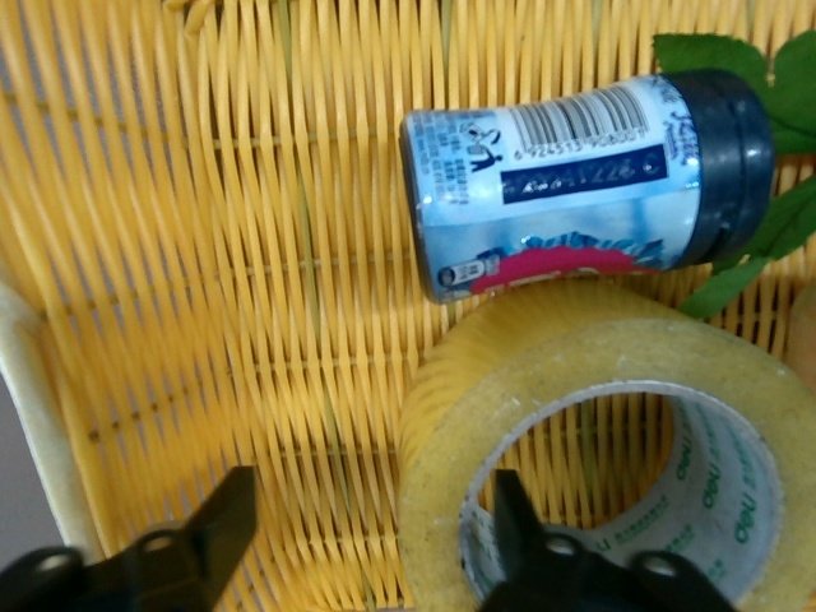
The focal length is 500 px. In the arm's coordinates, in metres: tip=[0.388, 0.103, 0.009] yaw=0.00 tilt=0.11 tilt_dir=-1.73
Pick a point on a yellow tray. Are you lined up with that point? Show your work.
Yellow tray: at (213, 306)
Spot straight below the gripper: (380, 472)
Offset right in the picture: about -0.050 m
Offset up in the picture: about 0.062 m
Picture right, in the arm's axes = (cos(yaw), sin(yaw)) = (cos(0.00), sin(0.00)) = (1.000, 0.000)
Picture up, in the arm's axes = (-sin(yaw), cos(yaw)) = (0.000, 1.000)
Move = offset right * picture right + offset up * picture up = -0.050 * (1.000, 0.000) + 0.062 * (0.000, 1.000) = (-0.050, 0.062) m
Goal = tip + move = (0.388, 0.103) + (-0.050, 0.062) = (0.338, 0.165) m
Distance to move = sqrt((-0.050)^2 + 0.062^2) = 0.080 m
Lined up (within 0.02 m)? 0.080 >= 0.02, so no
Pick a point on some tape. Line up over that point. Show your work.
Tape: at (548, 347)
Spot straight below the gripper: (380, 472)
Offset right in the picture: about 0.043 m
Offset up in the picture: about 0.061 m
Picture right, in the arm's axes = (cos(yaw), sin(yaw)) = (cos(0.00), sin(0.00)) = (1.000, 0.000)
Picture up, in the arm's axes = (-sin(yaw), cos(yaw)) = (0.000, 1.000)
Move = offset right * picture right + offset up * picture up = 0.043 * (1.000, 0.000) + 0.061 * (0.000, 1.000) = (0.043, 0.061) m
Goal = tip + move = (0.388, 0.103) + (0.043, 0.061) = (0.431, 0.164) m
Distance to move = sqrt(0.043^2 + 0.061^2) = 0.075 m
Lined up already (within 0.02 m)? 0.075 >= 0.02, so no
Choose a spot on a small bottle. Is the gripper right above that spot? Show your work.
Small bottle: at (641, 175)
Spot straight below the gripper: (380, 472)
Offset right in the picture: about 0.061 m
Offset up in the picture: about 0.098 m
Picture right, in the arm's axes = (cos(yaw), sin(yaw)) = (cos(0.00), sin(0.00)) = (1.000, 0.000)
Picture up, in the arm's axes = (-sin(yaw), cos(yaw)) = (0.000, 1.000)
Move = offset right * picture right + offset up * picture up = 0.061 * (1.000, 0.000) + 0.098 * (0.000, 1.000) = (0.061, 0.098) m
Goal = tip + move = (0.388, 0.103) + (0.061, 0.098) = (0.449, 0.201) m
Distance to move = sqrt(0.061^2 + 0.098^2) = 0.115 m
Lined up (within 0.02 m)? 0.115 >= 0.02, so no
